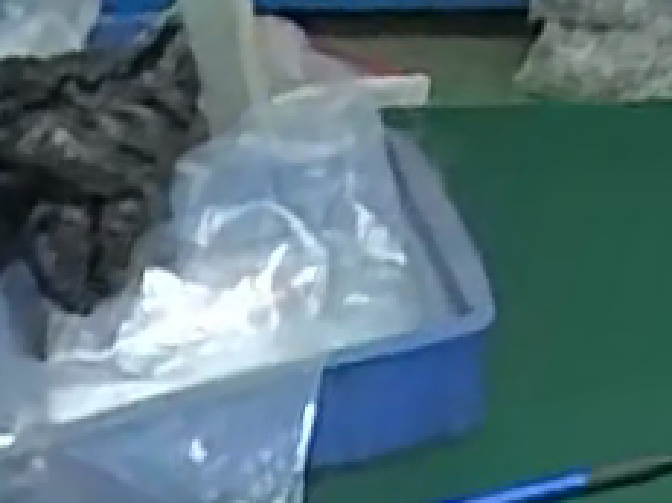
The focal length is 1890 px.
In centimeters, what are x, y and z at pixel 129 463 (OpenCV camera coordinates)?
(-9.1, 9.3, 83.3)

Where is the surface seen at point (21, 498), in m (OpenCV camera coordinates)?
(-0.139, 0.110, 0.843)

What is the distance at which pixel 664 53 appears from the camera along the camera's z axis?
2527mm

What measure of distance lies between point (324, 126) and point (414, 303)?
0.12 m

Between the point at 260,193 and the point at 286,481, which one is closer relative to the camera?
the point at 286,481

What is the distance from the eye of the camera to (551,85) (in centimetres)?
259.7

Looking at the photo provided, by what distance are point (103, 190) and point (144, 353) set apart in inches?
3.65

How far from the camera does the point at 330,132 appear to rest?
99.0 centimetres

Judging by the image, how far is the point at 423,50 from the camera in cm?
273.4

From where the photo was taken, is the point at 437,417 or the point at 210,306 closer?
the point at 437,417

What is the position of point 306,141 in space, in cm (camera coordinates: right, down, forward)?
(-1.5, -5.7, 98.2)

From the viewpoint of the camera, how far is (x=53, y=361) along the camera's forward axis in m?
0.94

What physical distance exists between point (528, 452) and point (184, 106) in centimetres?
26.2

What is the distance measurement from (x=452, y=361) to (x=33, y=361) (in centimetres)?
21.0

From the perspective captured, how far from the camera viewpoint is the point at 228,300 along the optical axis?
38.46 inches

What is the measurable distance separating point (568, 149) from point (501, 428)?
0.649 feet

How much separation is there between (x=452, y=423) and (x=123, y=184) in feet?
0.65

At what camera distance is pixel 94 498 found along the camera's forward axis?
32.86 inches

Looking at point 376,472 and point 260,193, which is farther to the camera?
point 260,193

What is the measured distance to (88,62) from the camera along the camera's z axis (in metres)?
0.99

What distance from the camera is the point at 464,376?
0.88 metres
